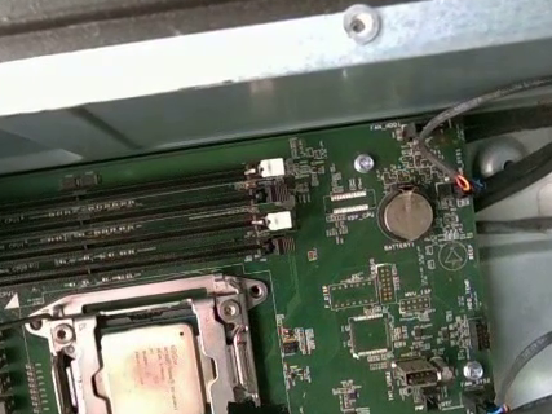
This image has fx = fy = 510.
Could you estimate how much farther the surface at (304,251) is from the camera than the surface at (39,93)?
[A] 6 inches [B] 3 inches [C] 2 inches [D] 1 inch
[A]
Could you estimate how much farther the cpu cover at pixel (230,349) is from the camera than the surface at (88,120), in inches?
3 inches.
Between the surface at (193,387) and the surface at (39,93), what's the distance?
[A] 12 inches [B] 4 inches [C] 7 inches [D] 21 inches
[C]
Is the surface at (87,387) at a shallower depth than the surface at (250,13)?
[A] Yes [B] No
[B]
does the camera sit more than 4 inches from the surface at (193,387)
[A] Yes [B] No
[A]
